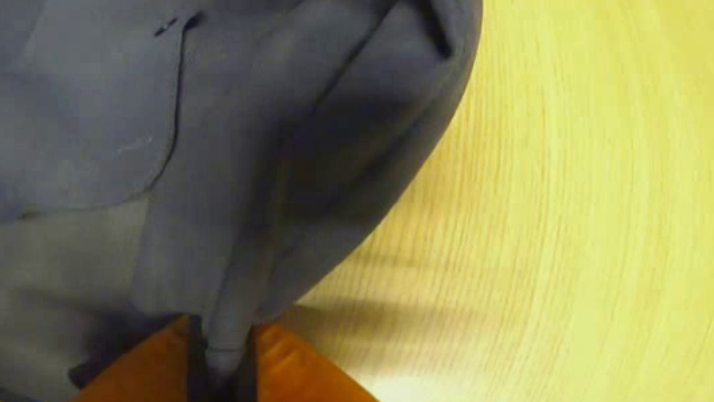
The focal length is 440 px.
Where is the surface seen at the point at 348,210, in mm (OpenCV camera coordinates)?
(-3, 4, 151)

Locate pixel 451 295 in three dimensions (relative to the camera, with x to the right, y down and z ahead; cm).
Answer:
(3.8, 4.1, 16.2)

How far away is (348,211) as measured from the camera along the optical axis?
0.496 feet

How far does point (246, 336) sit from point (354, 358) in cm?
4.2

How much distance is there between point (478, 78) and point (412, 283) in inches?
4.12

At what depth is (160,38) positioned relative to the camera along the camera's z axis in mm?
163

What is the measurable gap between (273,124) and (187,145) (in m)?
0.033

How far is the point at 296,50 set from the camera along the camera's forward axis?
0.163 m

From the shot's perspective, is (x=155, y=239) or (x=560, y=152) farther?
(x=560, y=152)

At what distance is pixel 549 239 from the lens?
0.571 ft

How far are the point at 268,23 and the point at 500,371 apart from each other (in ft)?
0.644

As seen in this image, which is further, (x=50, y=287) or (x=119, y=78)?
(x=119, y=78)

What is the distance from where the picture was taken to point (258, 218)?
0.467 ft

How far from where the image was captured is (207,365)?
0.109 m

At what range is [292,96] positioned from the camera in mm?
157

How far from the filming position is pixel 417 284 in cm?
15.9

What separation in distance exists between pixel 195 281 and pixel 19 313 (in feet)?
0.260

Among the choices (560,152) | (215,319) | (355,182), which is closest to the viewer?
(215,319)

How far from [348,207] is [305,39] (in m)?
0.080

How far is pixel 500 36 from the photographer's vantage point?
19.6 centimetres

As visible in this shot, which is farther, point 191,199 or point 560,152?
point 560,152

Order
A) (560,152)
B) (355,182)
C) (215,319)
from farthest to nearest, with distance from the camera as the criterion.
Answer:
(560,152) → (355,182) → (215,319)

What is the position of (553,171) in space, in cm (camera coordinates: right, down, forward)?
(9.0, -1.1, 18.2)
